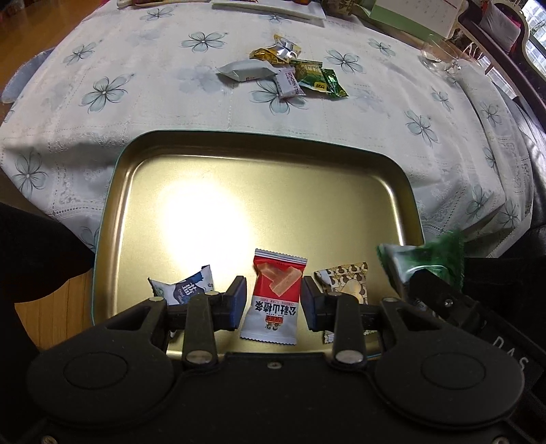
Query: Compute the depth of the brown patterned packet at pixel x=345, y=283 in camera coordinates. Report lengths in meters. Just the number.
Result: 0.216
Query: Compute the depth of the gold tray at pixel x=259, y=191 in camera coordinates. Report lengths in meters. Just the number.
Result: 0.250
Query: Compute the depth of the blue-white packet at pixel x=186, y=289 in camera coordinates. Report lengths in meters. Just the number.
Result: 0.183
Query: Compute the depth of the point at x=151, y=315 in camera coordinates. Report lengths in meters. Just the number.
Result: 0.079
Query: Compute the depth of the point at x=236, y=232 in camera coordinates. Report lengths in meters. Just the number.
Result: 0.232
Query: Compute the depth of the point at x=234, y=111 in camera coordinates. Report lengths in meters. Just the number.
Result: 0.288
